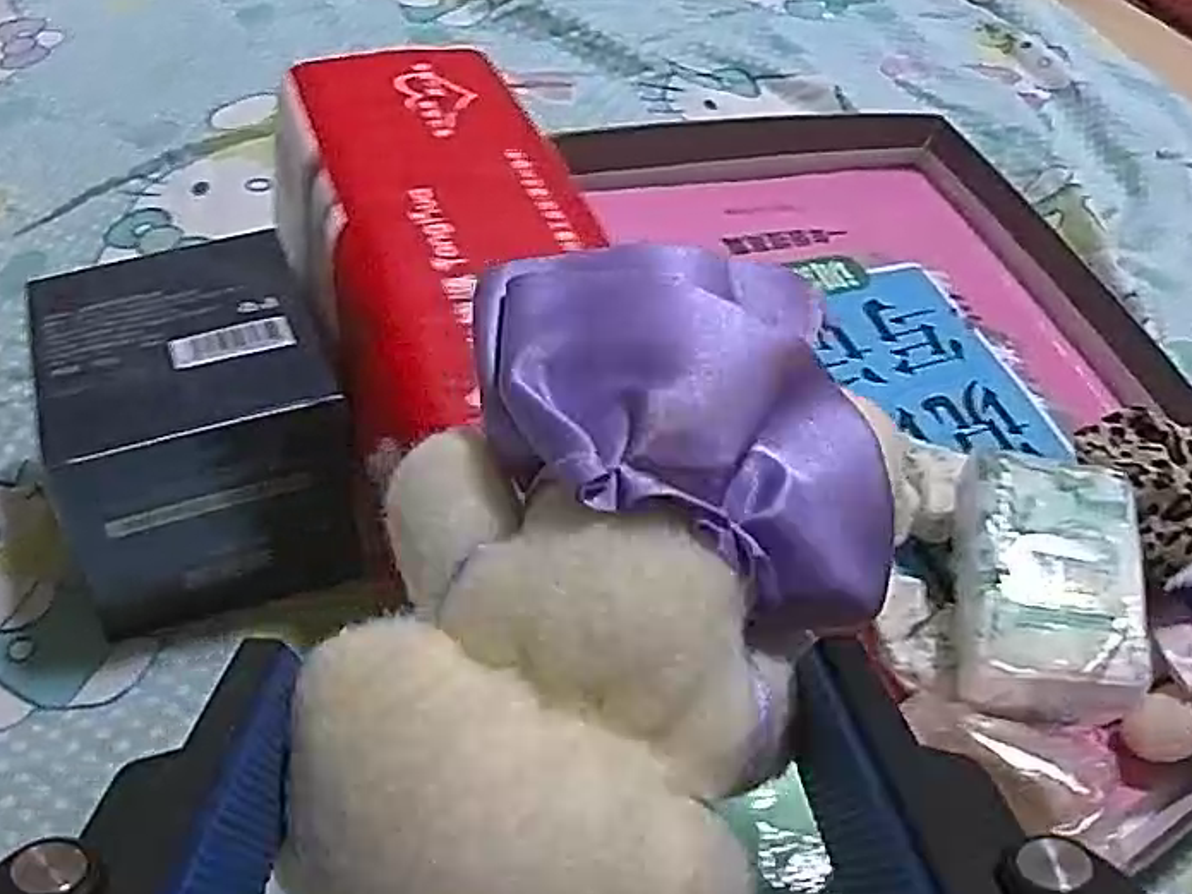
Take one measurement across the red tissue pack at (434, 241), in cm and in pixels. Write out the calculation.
True size ≈ 7.1 cm
Edges: (328, 259), (596, 214)
Size in pixels = √((596 - 328)² + (259 - 214)²) = 272 px
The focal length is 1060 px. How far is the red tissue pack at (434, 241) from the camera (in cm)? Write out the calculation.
Depth = focal length · true size / size in pixels = 1060 · 7.1 / 272 = 27.7 cm
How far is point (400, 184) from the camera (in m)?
0.273
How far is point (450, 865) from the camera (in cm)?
9.3
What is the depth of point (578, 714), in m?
0.104
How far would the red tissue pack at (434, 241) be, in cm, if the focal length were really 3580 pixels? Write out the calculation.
Depth = focal length · true size / size in pixels = 3580 · 7.1 / 272 = 93.4 cm
